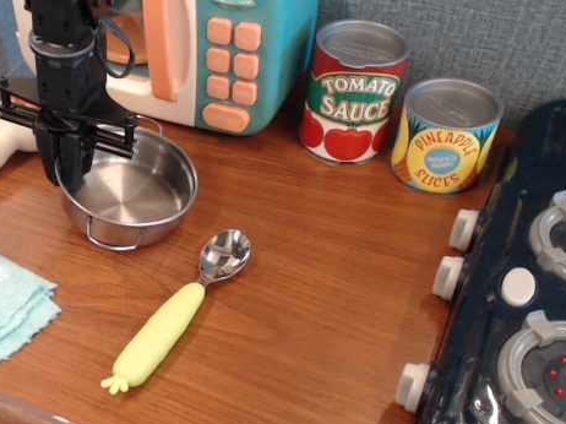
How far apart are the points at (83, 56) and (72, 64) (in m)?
0.012
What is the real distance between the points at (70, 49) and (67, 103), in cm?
4.0
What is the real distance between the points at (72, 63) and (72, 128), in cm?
5.5
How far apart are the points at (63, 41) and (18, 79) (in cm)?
6.9
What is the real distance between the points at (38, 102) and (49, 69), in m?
0.030
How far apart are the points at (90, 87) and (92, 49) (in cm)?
2.5
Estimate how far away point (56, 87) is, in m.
0.471
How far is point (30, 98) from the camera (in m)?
0.488
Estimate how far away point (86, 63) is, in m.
0.468
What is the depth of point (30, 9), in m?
0.448
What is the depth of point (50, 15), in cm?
43.4
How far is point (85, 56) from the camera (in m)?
0.463
